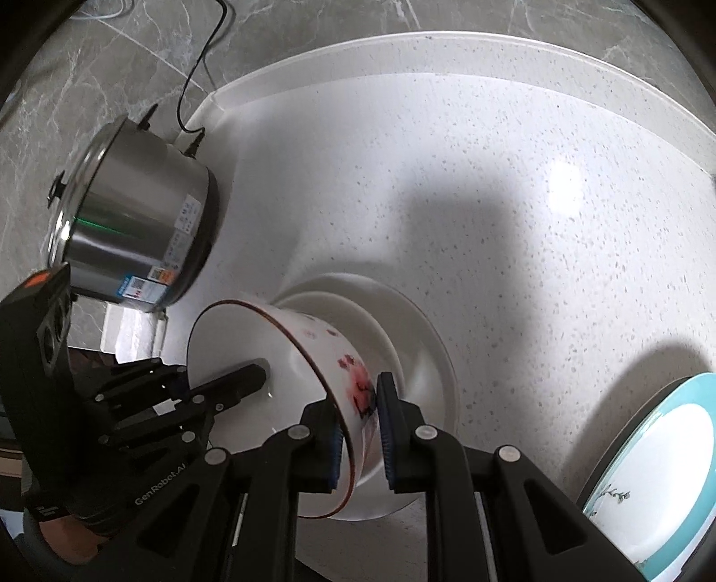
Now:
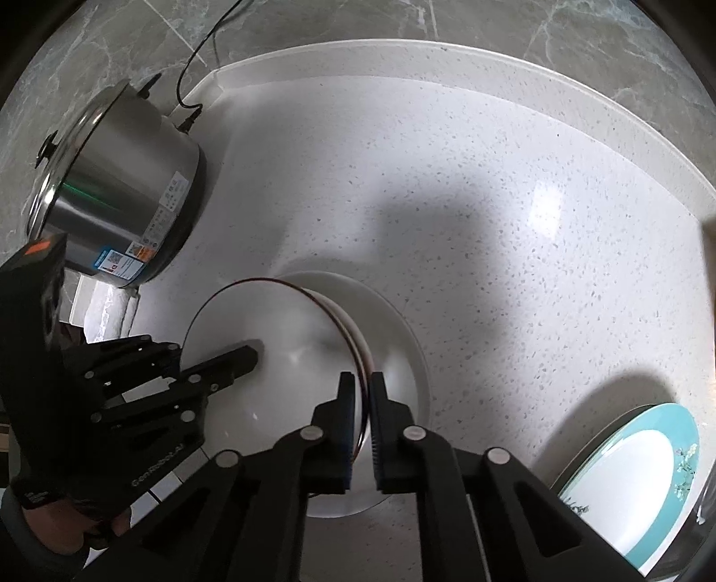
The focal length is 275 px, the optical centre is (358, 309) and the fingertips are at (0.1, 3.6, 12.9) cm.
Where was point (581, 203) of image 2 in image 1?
[592, 172]
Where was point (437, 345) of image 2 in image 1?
[462, 336]
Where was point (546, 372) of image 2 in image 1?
[577, 353]
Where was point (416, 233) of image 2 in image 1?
[429, 225]
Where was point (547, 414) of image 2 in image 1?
[582, 398]
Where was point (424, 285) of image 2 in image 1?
[442, 276]
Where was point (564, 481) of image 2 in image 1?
[604, 466]
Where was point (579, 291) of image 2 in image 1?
[602, 263]
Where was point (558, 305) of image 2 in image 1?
[582, 281]
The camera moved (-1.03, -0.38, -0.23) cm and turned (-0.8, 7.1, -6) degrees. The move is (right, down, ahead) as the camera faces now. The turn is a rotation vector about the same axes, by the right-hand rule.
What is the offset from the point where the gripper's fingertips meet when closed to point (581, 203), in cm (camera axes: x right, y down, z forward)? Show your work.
Match in image 1: (592, 172)
Lens distortion: too large to triangulate
Depth ≈ 18.5 cm
Right of the camera ≈ 21.5 cm
Down from the camera ≈ -10.3 cm
From the fingertips = (right, down, depth) - fingertips = (21.5, -10.3, 18.5) - (0.1, 3.6, 12.9) = (21.4, -13.9, 5.6) cm
Between the fingers? no
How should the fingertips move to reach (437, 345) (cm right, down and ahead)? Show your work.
Match in image 1: (462, 336)
Lens distortion: too large to triangulate
Depth ≈ 20.4 cm
Right of the camera ≈ 6.0 cm
Down from the camera ≈ 2.8 cm
From the fingertips = (right, down, depth) - fingertips = (6.0, 2.8, 20.4) - (0.1, 3.6, 12.9) = (5.9, -0.8, 7.5) cm
Between the fingers? no
